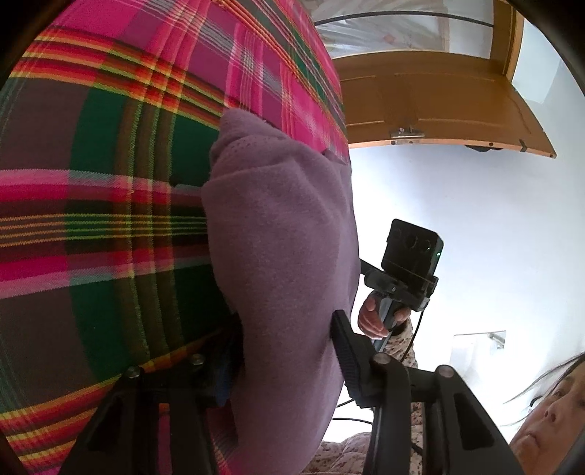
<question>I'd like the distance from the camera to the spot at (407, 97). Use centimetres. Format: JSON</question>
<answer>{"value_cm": 98.2}</answer>
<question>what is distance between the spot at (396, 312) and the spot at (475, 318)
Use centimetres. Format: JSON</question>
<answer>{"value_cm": 146.0}</answer>
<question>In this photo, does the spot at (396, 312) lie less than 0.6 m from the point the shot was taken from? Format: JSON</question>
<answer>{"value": true}</answer>
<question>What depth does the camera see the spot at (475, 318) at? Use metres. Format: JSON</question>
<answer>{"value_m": 1.075}</answer>
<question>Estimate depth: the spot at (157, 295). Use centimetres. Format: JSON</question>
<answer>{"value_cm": 9.5}</answer>
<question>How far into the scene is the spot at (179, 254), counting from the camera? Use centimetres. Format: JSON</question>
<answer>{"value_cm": 10.8}</answer>
